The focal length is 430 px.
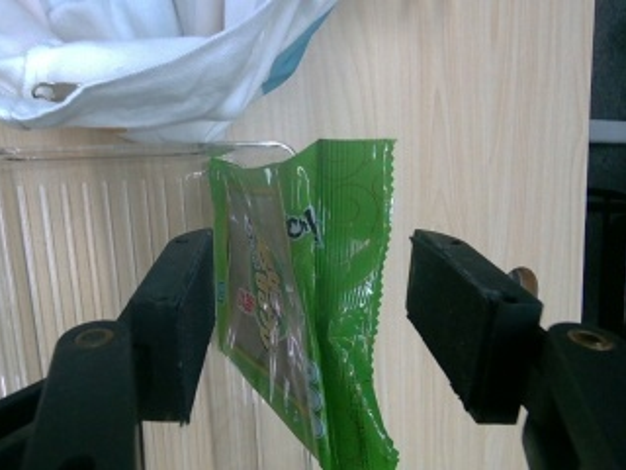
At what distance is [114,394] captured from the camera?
0.171ft

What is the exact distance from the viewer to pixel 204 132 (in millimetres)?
221

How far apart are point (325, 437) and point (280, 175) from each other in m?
0.085

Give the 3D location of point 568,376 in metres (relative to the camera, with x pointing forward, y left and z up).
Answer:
(0.061, -0.035, -0.020)

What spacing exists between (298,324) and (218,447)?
7.02 inches

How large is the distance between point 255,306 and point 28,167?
0.140 meters

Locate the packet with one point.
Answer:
(272,284)

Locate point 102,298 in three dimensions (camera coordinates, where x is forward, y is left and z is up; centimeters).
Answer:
(23.1, 11.9, -3.6)

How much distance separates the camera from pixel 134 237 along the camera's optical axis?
0.772 ft

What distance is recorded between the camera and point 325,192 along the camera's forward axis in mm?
127

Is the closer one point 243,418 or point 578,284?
point 243,418

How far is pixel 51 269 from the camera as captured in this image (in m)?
0.218

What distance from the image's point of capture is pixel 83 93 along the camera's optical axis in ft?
0.414

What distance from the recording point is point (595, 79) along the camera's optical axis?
1372mm

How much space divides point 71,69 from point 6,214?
0.339 feet

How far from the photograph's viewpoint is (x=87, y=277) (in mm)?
226

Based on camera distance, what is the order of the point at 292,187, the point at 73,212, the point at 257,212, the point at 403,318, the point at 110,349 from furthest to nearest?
the point at 403,318 → the point at 73,212 → the point at 257,212 → the point at 292,187 → the point at 110,349

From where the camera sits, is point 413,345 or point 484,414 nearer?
point 484,414
